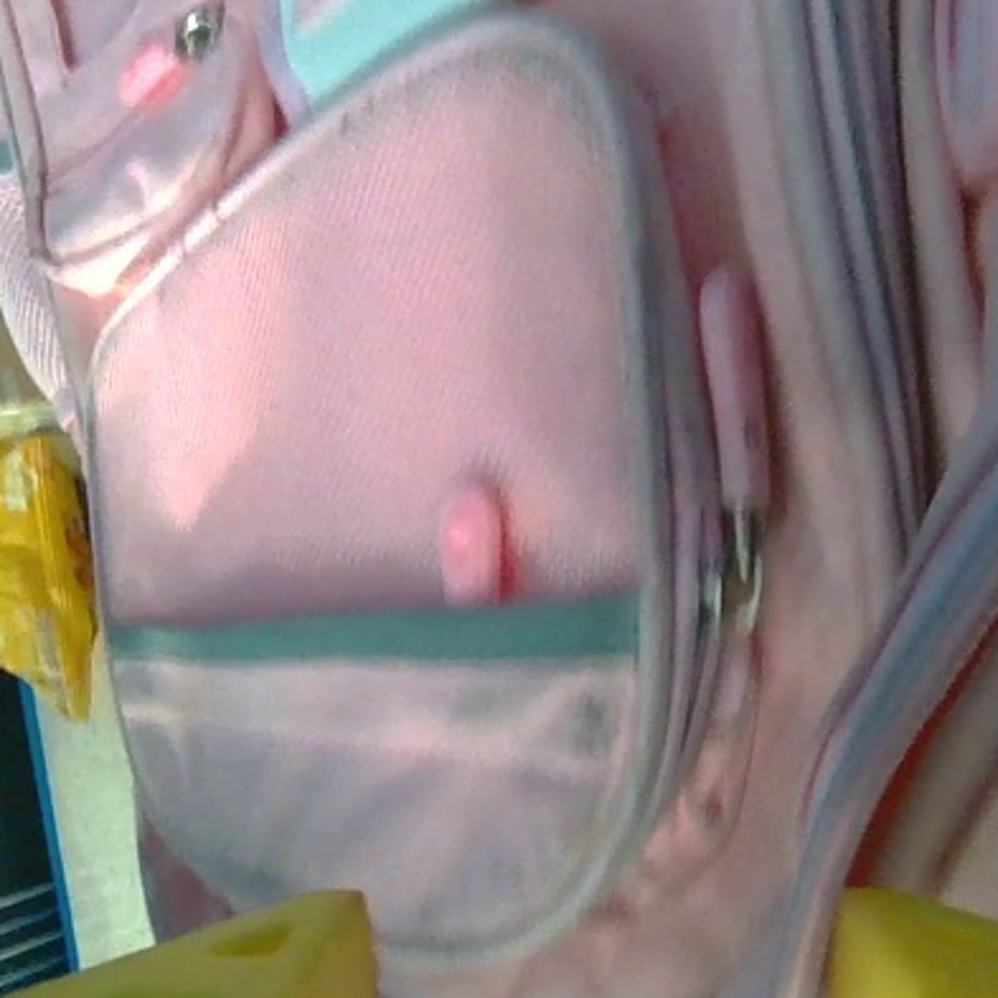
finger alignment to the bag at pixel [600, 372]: 1 mm to the right, 31 mm up
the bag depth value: 158 mm
